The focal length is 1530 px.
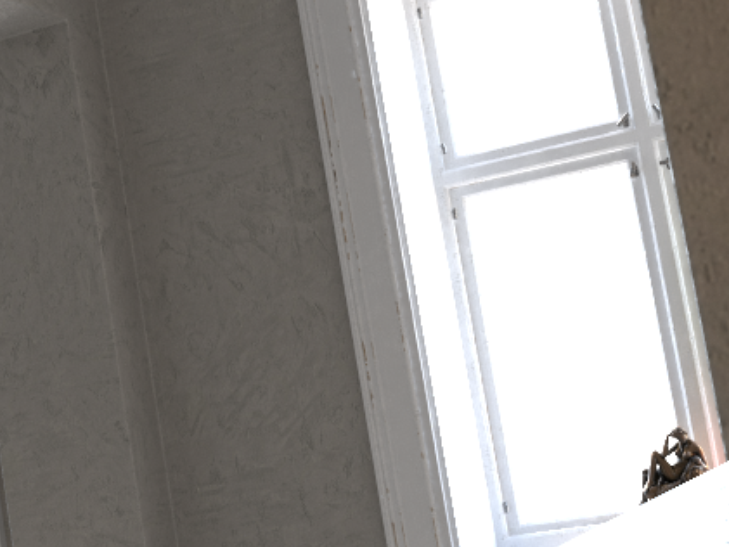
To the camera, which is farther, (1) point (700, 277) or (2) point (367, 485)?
(2) point (367, 485)

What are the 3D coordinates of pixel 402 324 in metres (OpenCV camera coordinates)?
(0.11, 0.15, 4.49)

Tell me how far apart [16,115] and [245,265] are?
87 centimetres

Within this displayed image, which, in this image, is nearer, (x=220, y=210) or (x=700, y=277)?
(x=700, y=277)

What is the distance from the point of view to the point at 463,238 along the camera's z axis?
488 centimetres

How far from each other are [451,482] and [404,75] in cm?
128

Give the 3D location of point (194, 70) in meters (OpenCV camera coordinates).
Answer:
(-0.53, -0.64, 4.81)

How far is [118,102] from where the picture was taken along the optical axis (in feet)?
16.1

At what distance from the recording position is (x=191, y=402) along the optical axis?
4758mm

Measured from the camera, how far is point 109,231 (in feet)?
15.6

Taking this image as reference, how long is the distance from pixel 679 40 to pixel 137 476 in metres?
3.88

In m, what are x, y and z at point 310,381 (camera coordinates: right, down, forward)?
(-0.16, 0.33, 4.62)

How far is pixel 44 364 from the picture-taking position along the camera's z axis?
4720 mm

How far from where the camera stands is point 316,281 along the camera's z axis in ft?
15.2

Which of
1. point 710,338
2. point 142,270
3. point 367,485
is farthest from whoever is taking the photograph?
point 142,270

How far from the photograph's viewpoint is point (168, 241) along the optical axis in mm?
4812

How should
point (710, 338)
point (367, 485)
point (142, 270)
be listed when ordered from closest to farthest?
point (710, 338), point (367, 485), point (142, 270)

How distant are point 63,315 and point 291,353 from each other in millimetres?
721

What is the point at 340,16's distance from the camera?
4.61 m

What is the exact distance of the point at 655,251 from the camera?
15.3ft

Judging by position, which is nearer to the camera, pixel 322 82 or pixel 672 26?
pixel 672 26

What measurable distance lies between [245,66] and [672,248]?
1416 millimetres

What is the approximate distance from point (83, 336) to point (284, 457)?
719 mm
